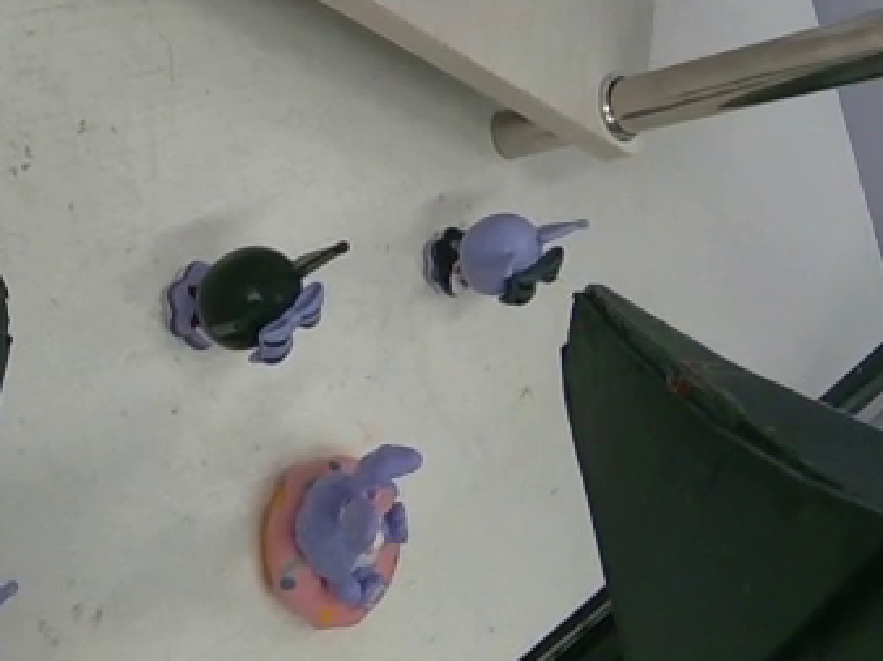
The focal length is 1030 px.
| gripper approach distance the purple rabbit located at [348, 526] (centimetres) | 4.8 |
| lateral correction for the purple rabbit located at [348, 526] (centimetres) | 1.5 right |
